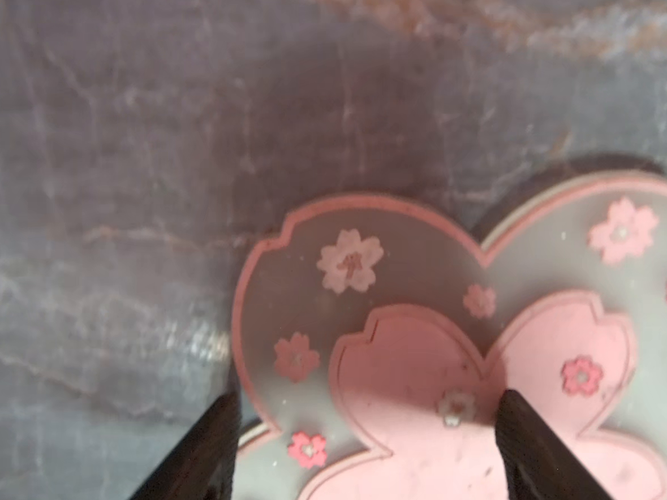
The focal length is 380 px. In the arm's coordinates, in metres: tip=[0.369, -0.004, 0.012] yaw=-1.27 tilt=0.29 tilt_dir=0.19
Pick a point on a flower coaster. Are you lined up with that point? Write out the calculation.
Flower coaster: pixel (392, 320)
Where the gripper would land: (364, 408)
Error right in the image ≈ 0.007 m
Error up in the image ≈ 0.023 m
Image right, in the arm's axes = (cos(yaw), sin(yaw)) = (cos(-1.27), sin(-1.27)) = (0.296, -0.955)
Image up, in the arm's axes = (-sin(yaw), cos(yaw)) = (0.955, 0.296)
Move = error right × image right + error up × image up = 0.007 × (0.296, -0.955) + 0.023 × (0.955, 0.296) = (0.024, 0.000) m
Goal = tip + move = (0.369, -0.004) + (0.024, 0.000) = (0.393, -0.004) m
Length of the move = √(0.024² + 0.000²) = 0.024 m
Lined up (within 0.02 m)? 0.024 ≥ 0.02, so no
